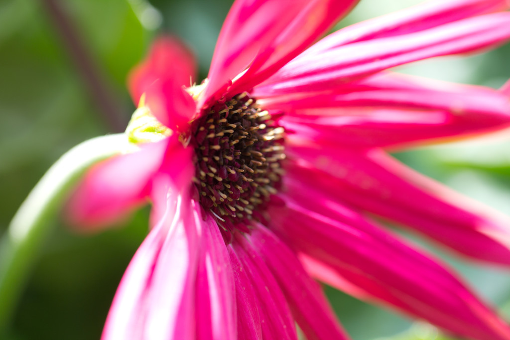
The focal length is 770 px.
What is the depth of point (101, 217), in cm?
8.7
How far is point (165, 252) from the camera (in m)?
0.102
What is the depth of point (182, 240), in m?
0.104
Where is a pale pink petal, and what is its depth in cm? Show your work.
Position in the image: (115, 186)
Opposite edges: (70, 222), (169, 139)
Apparent size = sqrt((169 - 70)**2 + (222 - 139)**2) = 129 px
Actual size ~ 1.5 cm
Depth = focal length * actual size / apparent size = 770 * 1.5 / 129 = 9.0 cm
